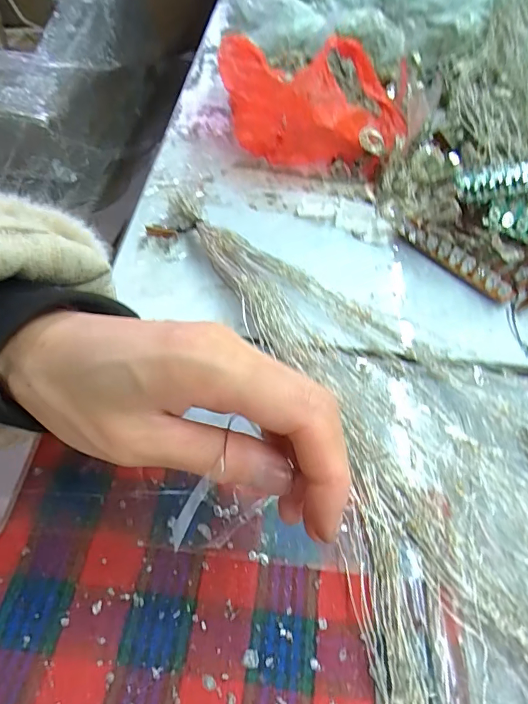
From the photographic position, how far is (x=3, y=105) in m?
1.32

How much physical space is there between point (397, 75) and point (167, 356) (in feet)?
1.18

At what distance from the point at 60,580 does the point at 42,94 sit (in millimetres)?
1566

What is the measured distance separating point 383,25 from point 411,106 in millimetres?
130

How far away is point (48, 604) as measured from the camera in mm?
175

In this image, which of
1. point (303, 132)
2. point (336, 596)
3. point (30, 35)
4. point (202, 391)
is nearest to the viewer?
point (202, 391)

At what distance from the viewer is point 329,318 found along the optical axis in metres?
0.27

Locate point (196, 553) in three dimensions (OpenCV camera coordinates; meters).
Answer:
(-0.029, 0.088, 0.192)

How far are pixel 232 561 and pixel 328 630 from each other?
0.05 meters

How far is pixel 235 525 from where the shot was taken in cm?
20.0

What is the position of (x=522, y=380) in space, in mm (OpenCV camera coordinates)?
(153, 17, 264)

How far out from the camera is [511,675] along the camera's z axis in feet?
0.58

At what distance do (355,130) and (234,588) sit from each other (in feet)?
1.07

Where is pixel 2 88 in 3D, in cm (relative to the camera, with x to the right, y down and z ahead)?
(-76.4, -77.1, 128.8)

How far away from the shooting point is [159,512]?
200mm

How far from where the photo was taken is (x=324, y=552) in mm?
196

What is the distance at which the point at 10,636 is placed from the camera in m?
0.17

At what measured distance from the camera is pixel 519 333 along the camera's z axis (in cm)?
27.9

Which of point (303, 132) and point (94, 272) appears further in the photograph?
point (303, 132)

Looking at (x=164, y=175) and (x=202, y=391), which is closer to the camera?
(x=202, y=391)

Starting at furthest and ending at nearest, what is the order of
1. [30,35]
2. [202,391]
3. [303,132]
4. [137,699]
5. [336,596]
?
[30,35]
[303,132]
[336,596]
[137,699]
[202,391]

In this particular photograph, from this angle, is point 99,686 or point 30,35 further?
point 30,35

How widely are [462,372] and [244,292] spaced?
137 millimetres
